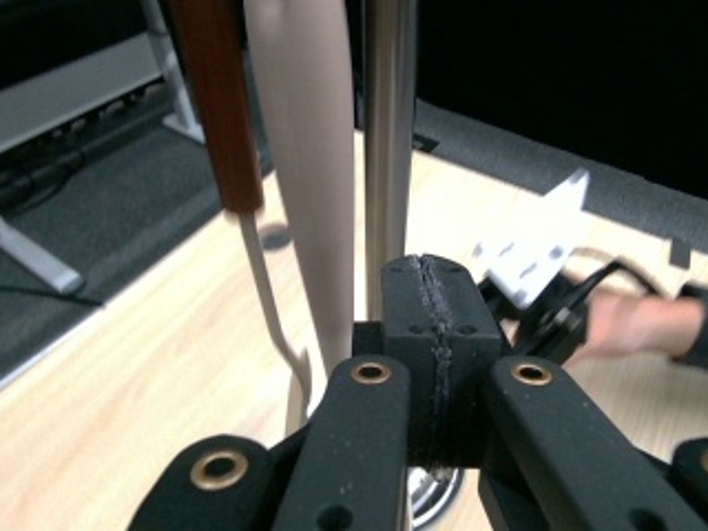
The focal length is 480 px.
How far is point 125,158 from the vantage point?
6.191ft

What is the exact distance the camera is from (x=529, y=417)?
0.061 metres

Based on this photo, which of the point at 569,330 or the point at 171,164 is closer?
the point at 569,330

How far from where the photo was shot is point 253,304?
0.530m

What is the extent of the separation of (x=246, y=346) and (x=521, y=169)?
1344mm

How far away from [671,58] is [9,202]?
82.72 inches

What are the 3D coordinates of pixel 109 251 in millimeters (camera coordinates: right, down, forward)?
(-766, -45, 1546)

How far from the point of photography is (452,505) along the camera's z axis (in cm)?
38.0

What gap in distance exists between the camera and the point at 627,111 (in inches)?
52.08

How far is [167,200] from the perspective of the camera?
171.1 cm

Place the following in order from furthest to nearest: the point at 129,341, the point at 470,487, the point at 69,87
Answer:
the point at 69,87, the point at 129,341, the point at 470,487

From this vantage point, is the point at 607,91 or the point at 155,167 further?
the point at 155,167

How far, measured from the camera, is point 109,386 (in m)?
0.469

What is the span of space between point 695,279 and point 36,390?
27.60 inches

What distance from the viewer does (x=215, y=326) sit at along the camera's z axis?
51.1cm

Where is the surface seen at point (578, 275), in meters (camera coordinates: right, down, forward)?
(0.259, 0.011, 0.541)

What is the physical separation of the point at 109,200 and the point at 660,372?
5.723 feet
